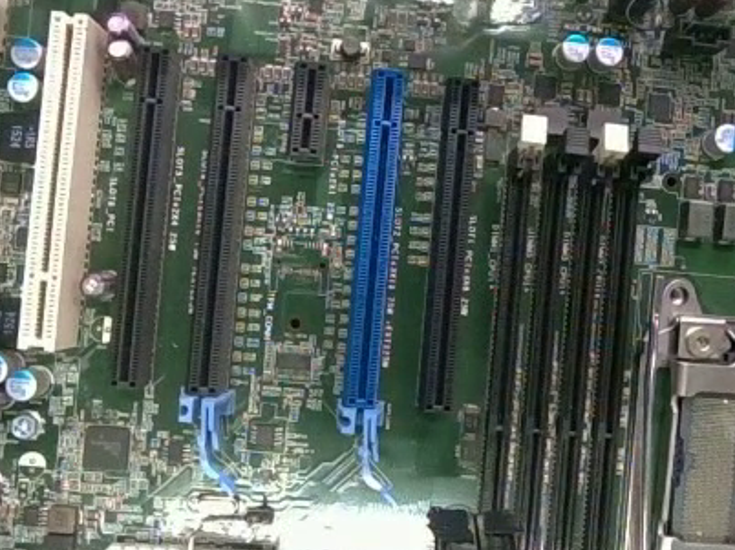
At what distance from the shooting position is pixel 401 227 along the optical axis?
199 millimetres

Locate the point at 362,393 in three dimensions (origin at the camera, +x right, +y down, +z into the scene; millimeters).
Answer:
(-1, 32, 193)

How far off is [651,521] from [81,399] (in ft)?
0.53

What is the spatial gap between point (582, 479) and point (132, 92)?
163mm

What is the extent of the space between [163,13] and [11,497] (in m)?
0.14

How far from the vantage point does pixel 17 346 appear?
0.19 metres

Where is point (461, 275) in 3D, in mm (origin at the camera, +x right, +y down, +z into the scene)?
(26, 0, 198)

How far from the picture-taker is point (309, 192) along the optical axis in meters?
0.20

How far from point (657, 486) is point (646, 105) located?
109 millimetres

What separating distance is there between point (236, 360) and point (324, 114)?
7.1 cm

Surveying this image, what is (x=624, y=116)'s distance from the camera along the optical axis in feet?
0.65

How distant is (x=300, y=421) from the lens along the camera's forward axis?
20.0 centimetres

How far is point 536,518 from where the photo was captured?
0.648 feet

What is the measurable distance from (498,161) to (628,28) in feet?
0.18

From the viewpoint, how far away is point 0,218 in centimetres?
19.9

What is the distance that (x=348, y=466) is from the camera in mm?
200

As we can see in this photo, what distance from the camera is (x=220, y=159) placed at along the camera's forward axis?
199 millimetres

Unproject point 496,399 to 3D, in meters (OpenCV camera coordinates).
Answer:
(0.036, 0.035, 0.198)
